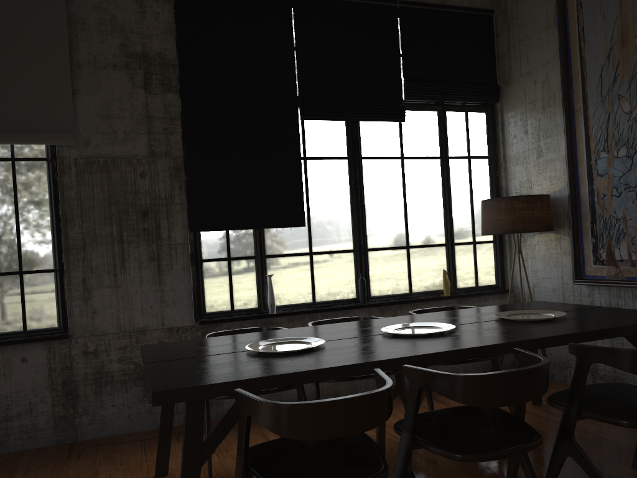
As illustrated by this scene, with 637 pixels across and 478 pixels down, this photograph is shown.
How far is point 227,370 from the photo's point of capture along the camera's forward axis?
302 cm

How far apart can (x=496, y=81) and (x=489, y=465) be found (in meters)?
4.66

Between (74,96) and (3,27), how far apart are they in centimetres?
80

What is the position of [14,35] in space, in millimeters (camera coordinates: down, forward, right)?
(-1976, 4933, -2719)

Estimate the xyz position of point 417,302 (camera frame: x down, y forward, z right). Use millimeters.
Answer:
(527, 6315, 1136)

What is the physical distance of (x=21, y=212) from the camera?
506 cm

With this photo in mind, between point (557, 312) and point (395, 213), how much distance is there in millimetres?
2445

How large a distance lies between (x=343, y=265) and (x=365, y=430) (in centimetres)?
376

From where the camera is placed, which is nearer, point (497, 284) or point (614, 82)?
point (614, 82)

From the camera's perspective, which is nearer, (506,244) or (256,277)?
(256,277)

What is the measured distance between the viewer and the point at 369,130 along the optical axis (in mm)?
6246

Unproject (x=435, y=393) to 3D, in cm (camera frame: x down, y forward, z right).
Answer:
(148, 596, 127)

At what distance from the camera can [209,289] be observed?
18.5ft

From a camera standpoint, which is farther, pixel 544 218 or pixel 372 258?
pixel 372 258

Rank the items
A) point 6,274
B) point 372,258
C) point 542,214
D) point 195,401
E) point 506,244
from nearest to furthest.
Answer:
point 195,401 → point 6,274 → point 542,214 → point 372,258 → point 506,244

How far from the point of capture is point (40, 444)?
16.4ft

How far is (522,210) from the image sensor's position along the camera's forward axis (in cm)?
567

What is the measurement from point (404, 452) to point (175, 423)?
10.3 ft

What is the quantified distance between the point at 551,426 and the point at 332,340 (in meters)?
2.28

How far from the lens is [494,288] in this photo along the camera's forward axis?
675 cm

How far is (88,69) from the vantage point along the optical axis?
5171 millimetres

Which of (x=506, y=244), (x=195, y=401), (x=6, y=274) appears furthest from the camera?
(x=506, y=244)

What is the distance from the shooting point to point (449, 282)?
6.44 meters
